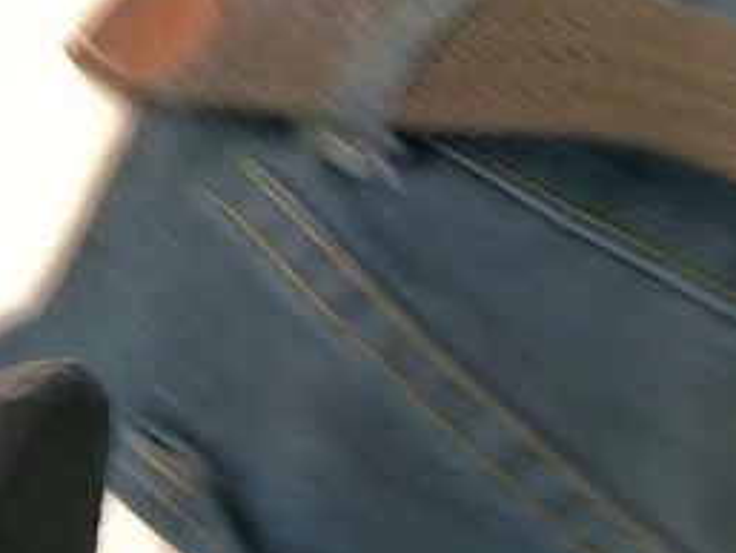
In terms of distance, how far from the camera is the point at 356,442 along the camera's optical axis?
174 mm

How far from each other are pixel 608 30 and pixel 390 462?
8.0cm

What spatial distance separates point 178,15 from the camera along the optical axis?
0.714ft

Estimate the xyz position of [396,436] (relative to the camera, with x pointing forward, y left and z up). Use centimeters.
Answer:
(17.2, -0.4, -2.5)

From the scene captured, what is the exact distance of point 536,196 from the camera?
0.586 ft

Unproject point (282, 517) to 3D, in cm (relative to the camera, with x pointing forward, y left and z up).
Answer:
(17.5, 1.3, -3.7)

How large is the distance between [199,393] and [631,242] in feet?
0.245

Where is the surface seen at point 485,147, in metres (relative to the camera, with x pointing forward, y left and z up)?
(0.185, -0.019, 0.021)

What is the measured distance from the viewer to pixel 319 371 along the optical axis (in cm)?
18.0

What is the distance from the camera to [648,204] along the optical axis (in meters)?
0.173

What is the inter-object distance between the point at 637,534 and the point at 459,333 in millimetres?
41

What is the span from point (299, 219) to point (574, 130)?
1.91 inches

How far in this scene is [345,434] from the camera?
0.574 feet

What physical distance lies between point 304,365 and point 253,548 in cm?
3.0

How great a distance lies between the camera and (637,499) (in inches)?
6.20

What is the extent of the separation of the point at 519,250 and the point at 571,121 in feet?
0.074

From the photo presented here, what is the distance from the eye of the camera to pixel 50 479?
3.27 inches

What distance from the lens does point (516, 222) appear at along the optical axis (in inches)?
6.99
